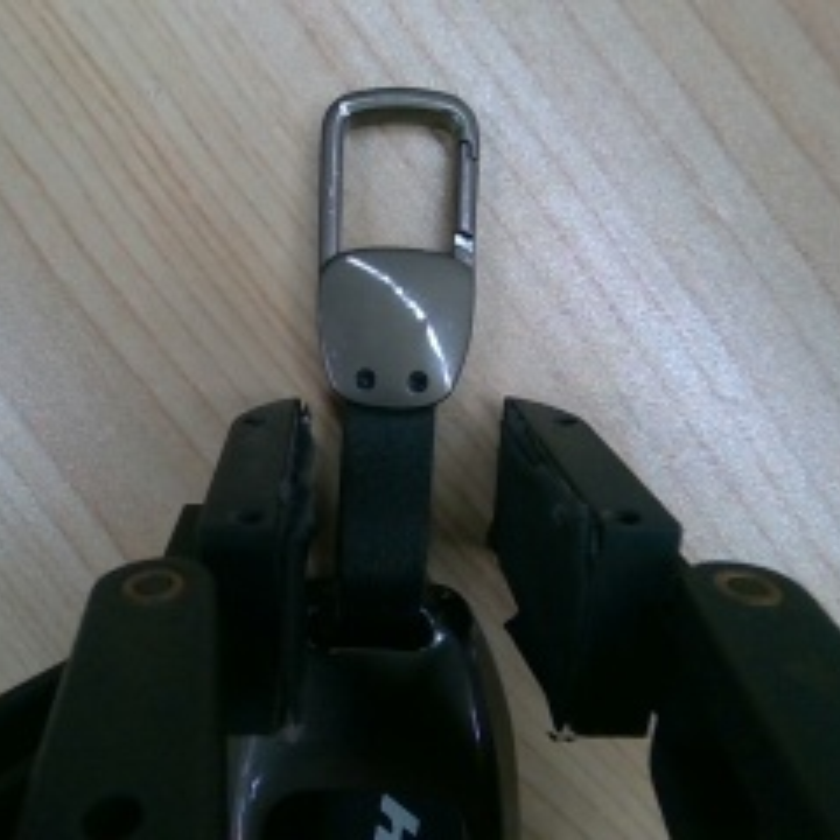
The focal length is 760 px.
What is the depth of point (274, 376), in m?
0.109
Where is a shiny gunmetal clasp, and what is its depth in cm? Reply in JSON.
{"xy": [393, 288], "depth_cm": 9.8}
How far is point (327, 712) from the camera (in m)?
0.081
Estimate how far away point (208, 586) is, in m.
0.066
